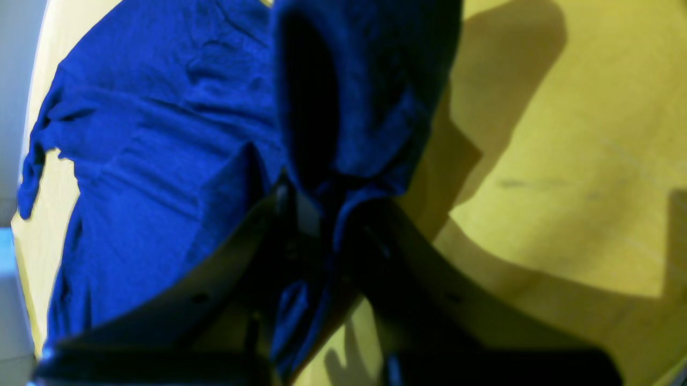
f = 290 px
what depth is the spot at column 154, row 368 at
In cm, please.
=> about 3.7 centimetres
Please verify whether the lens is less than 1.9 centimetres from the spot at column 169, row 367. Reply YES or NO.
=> NO
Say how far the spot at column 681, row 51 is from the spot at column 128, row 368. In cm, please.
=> about 13.6 centimetres
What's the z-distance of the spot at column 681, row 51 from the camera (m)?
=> about 0.075 metres
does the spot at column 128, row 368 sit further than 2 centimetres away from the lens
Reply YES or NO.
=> YES
